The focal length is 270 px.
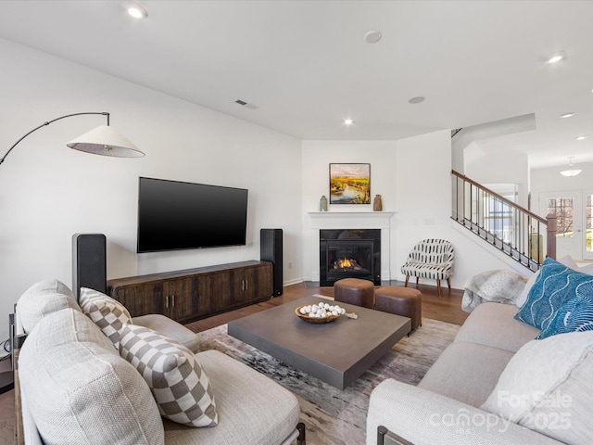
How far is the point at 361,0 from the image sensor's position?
1.98 m

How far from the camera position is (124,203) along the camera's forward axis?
3166 millimetres

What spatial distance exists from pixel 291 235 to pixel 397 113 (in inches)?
105

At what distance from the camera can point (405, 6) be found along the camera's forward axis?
6.67 feet

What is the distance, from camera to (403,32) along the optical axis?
7.59ft

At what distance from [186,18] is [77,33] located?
1042 mm

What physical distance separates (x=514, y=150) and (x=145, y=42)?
7.73m

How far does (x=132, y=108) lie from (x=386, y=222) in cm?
446

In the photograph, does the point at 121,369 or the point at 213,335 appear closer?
the point at 121,369

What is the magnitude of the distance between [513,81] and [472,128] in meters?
2.40

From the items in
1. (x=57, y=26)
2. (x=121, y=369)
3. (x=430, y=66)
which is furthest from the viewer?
(x=430, y=66)

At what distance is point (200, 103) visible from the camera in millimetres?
3744

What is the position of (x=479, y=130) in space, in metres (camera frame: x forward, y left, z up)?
(5.21, -3.49, 1.76)

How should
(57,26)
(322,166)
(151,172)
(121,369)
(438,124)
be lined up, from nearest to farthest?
(121,369) → (57,26) → (151,172) → (438,124) → (322,166)

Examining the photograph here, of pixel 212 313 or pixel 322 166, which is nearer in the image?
pixel 212 313

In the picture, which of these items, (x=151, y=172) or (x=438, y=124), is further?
(x=438, y=124)

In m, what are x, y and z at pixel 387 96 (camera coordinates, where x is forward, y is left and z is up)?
(3.53, -1.18, 1.62)

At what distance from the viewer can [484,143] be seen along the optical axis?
5.78m

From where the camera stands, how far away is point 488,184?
23.2ft

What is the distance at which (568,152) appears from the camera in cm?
650

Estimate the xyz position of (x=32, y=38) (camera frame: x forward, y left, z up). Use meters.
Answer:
(2.42, 2.34, 1.63)

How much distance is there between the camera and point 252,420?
3.42 feet

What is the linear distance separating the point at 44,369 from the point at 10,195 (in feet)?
8.75
